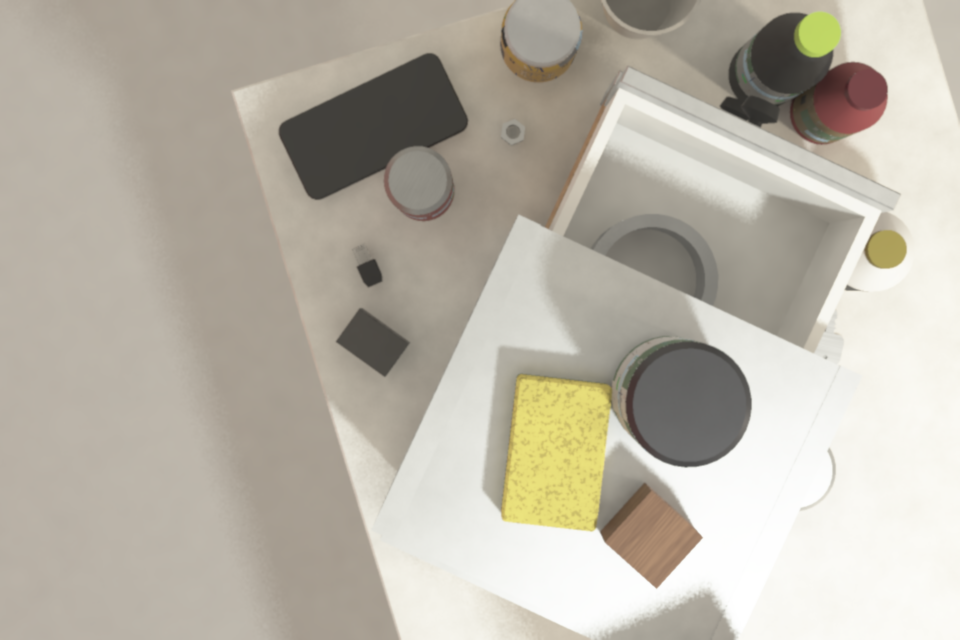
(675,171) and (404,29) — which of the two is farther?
(404,29)

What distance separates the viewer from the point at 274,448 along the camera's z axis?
2.268m

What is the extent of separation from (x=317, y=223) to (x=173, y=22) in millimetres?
966

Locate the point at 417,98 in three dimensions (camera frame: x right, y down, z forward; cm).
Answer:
(-5.3, -18.8, 138.2)

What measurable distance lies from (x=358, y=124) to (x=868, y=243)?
435 mm

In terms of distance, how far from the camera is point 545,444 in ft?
3.381

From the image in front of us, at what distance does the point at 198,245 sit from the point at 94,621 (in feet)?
1.784

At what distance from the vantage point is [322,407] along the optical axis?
7.436ft

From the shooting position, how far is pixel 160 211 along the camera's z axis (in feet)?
7.417

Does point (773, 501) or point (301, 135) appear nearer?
point (773, 501)

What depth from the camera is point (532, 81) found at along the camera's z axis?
138.0 cm

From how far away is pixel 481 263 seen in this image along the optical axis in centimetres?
139.3

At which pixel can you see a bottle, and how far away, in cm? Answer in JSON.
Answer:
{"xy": [840, 104], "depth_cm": 125.2}

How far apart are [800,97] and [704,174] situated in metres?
0.185

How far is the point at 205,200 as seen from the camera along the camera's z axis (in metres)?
2.260

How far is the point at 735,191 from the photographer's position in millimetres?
1213

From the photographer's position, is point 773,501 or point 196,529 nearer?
point 773,501

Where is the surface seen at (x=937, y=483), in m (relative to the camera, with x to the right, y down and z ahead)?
(0.392, 0.140, 1.397)
